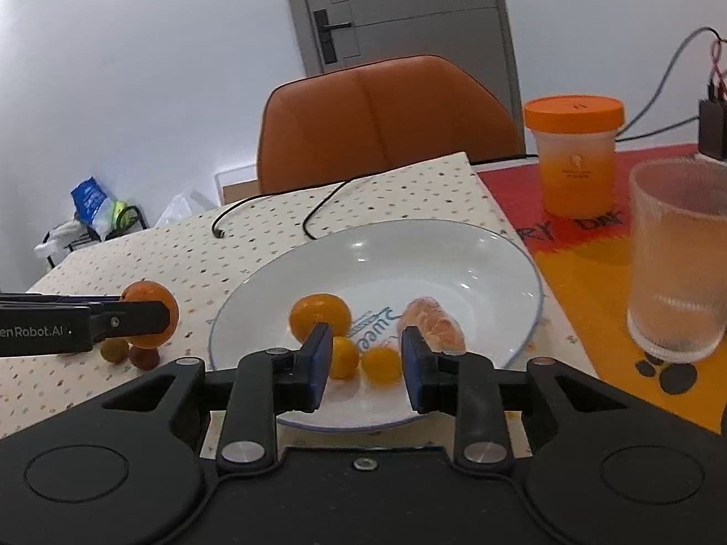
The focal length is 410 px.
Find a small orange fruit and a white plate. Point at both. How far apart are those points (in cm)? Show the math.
Small orange fruit: at (312, 310), depth ≈ 24.7 cm
White plate: at (484, 280), depth ≈ 27.0 cm
Gap in the image plane ≈ 11.4 cm
Depth gap = 27.0 - 24.7 = 2.3 cm
Total distance = √(gap in the image plane² + depth gap²) = √(11.4² + 2.3²) = 11.6 cm
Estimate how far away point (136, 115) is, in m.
1.697
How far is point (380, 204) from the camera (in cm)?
48.1
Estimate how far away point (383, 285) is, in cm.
31.5
